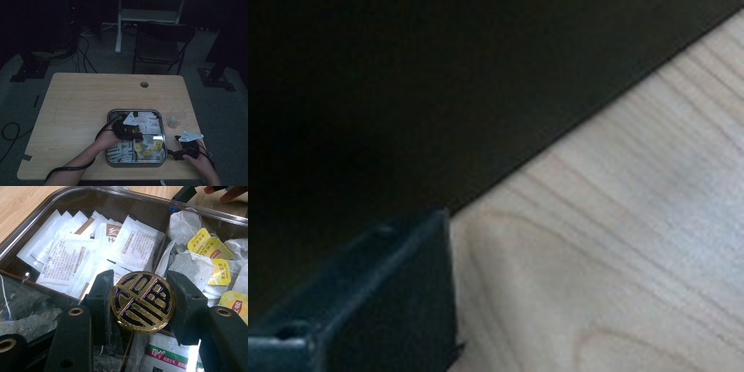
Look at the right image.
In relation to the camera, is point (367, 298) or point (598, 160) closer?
point (367, 298)

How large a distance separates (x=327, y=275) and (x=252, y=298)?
0.065ft

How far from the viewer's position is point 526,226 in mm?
113

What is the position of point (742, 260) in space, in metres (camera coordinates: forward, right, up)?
(0.101, 0.042, -0.013)

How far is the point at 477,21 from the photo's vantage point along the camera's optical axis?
86mm

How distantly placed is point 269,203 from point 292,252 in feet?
0.036

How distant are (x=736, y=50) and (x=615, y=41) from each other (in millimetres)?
33

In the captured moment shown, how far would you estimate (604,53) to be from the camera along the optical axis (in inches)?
4.24

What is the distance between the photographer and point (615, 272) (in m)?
0.105

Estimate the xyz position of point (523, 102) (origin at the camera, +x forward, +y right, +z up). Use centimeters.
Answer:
(10.4, 0.5, 1.3)

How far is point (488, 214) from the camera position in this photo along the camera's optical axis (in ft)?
0.377

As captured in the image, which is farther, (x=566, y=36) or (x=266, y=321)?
(x=566, y=36)

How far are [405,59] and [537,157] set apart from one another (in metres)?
0.041

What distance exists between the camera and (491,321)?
105mm

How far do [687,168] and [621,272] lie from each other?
2.4 centimetres

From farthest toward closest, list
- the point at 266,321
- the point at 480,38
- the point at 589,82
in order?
the point at 589,82
the point at 480,38
the point at 266,321

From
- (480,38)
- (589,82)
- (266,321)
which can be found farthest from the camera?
(589,82)

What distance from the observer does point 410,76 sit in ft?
0.282

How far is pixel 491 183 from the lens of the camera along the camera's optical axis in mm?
114

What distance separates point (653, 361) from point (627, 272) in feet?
0.053

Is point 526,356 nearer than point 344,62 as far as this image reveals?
No

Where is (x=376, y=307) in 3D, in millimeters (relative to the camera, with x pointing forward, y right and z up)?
(72, -12, -13)

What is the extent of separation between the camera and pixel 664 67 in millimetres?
124
